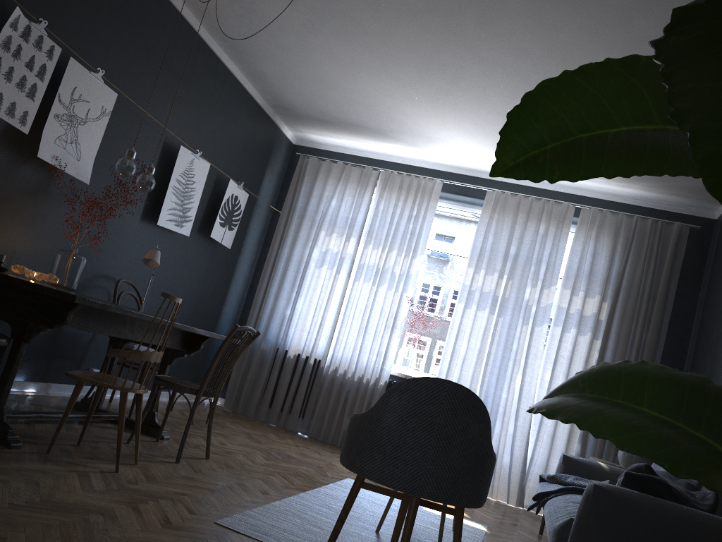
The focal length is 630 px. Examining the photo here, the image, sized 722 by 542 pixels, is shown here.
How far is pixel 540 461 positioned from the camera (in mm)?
5477

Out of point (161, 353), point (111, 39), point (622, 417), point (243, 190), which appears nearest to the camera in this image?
point (622, 417)

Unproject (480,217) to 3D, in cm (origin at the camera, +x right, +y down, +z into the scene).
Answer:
(116, -62, 608)

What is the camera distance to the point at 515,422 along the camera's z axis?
217 inches

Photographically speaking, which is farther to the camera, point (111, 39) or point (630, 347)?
point (630, 347)

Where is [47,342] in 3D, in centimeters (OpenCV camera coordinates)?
(-212, 42, 422)

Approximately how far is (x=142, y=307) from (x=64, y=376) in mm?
719

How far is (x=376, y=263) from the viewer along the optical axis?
246 inches

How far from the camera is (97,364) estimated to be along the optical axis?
15.6 ft

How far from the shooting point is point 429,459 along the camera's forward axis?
2384mm

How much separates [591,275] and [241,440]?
3.37m

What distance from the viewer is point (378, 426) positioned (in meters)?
2.47

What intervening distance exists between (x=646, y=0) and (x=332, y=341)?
3985 mm

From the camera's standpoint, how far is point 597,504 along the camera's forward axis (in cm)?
237

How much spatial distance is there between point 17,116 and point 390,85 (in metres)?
2.72

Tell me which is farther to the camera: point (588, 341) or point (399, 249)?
point (399, 249)

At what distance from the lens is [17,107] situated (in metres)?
3.49

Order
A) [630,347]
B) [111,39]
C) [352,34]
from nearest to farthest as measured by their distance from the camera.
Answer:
[111,39]
[352,34]
[630,347]

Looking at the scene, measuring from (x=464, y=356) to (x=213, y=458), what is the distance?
2.78 m

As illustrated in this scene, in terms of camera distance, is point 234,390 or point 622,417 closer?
point 622,417

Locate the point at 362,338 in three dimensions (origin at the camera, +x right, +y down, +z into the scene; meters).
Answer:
(0.02, 0.56, 6.07)

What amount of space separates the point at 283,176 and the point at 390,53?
265cm

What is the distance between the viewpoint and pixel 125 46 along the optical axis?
427cm
